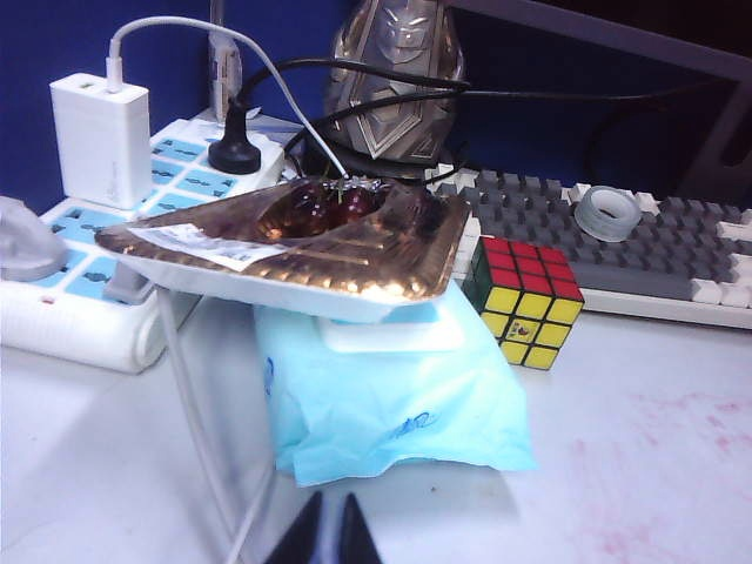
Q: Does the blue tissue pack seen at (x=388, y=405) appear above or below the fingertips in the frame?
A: In the frame, the blue tissue pack seen at (x=388, y=405) is above the fingertips.
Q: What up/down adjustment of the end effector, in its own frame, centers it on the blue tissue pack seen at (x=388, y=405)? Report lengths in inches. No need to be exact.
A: It's 3 inches down.
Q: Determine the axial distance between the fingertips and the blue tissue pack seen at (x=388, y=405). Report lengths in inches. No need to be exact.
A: Still 4 inches.
